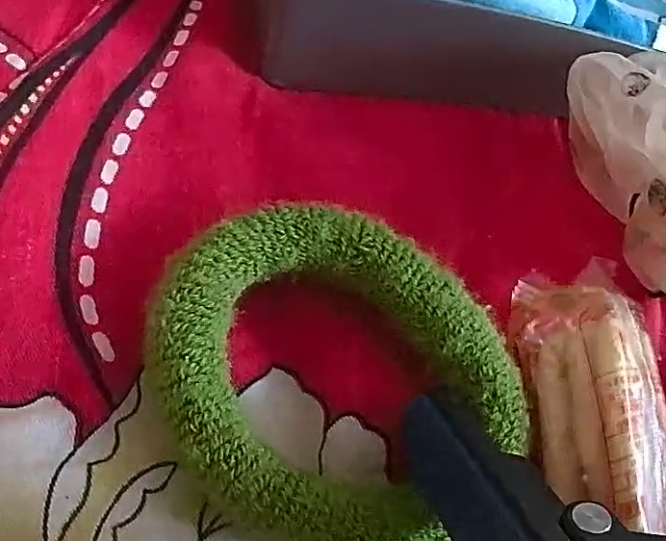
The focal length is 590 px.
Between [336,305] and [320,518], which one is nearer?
[320,518]

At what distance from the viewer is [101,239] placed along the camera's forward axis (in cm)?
12.1

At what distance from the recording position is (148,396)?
0.111 meters

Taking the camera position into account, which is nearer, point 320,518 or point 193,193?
point 320,518

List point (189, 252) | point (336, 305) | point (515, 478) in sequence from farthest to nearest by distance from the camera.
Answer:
1. point (336, 305)
2. point (189, 252)
3. point (515, 478)

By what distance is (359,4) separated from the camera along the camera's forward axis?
145 mm

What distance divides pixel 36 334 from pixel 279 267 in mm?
50

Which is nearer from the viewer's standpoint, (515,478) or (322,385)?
(515,478)

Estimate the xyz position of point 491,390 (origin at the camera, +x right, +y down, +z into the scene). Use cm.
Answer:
(3.3, 2.4, 11.6)

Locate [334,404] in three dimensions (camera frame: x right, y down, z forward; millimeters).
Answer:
(1, 28, 125)

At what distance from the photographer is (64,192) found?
0.396 ft

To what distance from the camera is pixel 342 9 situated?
145mm

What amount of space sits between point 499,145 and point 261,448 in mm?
124

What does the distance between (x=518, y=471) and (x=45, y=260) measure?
9.9cm

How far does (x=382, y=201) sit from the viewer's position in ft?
0.508

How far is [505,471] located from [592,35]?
0.139 meters

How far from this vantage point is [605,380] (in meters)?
0.120

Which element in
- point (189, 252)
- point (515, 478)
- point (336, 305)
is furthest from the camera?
point (336, 305)

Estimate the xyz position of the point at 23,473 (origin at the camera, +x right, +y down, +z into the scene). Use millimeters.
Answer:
(-53, 38, 91)

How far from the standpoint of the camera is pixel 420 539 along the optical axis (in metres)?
0.104

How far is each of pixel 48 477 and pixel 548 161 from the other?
0.168m

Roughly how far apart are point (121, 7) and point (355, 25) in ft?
0.227

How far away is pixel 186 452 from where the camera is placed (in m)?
0.098
